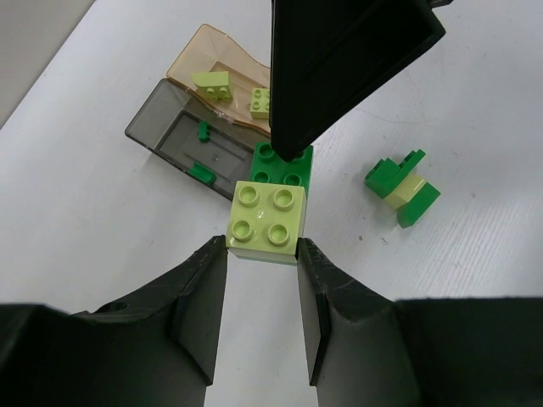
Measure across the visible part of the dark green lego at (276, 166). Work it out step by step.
True size ~ 2.9 cm
Edge pixels: (252, 164), (311, 171)
Apparent size = sqrt((311 - 252)**2 + (171 - 164)**2) = 59 px
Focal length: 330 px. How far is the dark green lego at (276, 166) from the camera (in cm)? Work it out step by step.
Depth = focal length * true size / apparent size = 330 * 2.9 / 59 = 16.2 cm
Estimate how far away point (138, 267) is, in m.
0.402
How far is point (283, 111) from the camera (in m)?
0.141
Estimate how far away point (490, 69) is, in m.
0.417
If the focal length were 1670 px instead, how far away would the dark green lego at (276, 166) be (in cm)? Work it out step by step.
Depth = focal length * true size / apparent size = 1670 * 2.9 / 59 = 82.1 cm
